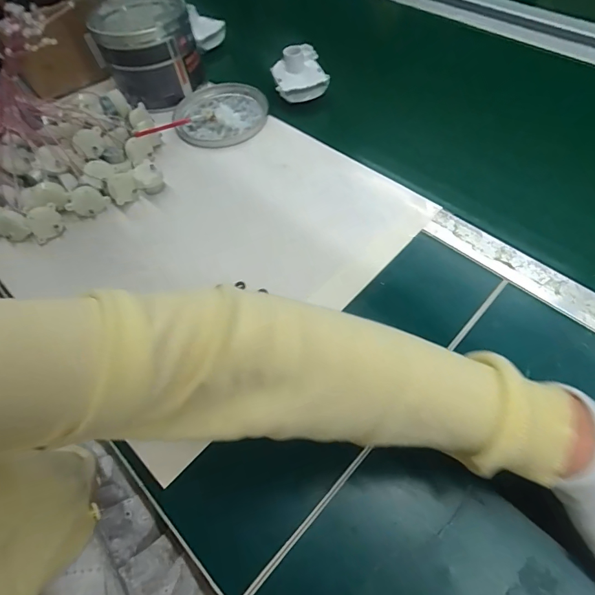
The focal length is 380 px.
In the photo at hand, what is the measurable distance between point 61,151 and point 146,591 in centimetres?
44.4

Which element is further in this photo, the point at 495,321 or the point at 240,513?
the point at 495,321

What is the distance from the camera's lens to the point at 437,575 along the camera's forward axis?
249 mm

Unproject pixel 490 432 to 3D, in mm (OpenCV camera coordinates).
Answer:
(106, 74, 204)

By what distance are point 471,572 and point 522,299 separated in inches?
9.06

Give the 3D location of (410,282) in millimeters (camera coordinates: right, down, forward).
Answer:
(112, -15, 369)

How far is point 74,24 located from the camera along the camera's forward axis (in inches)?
20.98

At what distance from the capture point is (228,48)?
2.112 ft

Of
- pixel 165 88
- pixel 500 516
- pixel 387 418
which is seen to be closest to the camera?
pixel 387 418

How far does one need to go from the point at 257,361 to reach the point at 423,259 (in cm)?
24.0

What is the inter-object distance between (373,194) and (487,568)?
1.209 ft

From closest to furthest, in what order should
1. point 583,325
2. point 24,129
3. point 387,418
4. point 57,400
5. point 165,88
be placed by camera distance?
point 57,400, point 387,418, point 583,325, point 24,129, point 165,88

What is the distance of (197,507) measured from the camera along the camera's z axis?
28.4 centimetres

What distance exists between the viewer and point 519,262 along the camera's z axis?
0.369m

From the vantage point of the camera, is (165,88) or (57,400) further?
(165,88)

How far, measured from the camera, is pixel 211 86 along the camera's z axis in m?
0.564

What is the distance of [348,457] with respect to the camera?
0.287 meters

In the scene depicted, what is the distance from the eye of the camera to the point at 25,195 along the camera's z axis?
42.7 cm

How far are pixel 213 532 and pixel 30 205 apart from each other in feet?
1.241

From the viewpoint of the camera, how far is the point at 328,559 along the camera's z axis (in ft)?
0.866

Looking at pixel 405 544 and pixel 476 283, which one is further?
pixel 476 283

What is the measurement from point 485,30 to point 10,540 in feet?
2.744

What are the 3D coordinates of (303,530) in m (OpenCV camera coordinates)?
(0.005, 0.166, 0.270)
